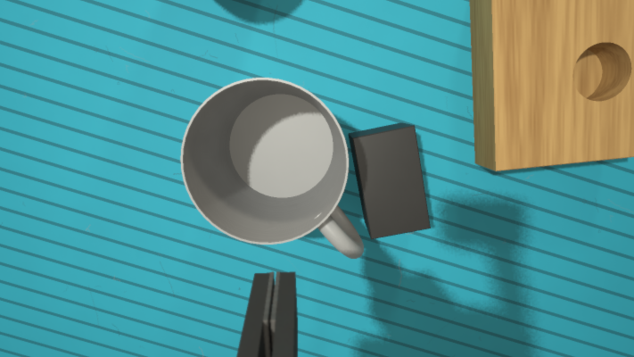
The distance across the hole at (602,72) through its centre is 0.03 m.
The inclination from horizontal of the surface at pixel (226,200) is 87 deg.
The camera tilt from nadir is 11 deg.
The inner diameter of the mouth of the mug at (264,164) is 0.08 m.
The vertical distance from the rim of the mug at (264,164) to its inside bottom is 0.08 m.
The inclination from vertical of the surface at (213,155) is 3 deg.
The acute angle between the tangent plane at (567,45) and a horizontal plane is 0 deg.
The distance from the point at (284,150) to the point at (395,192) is 0.08 m.
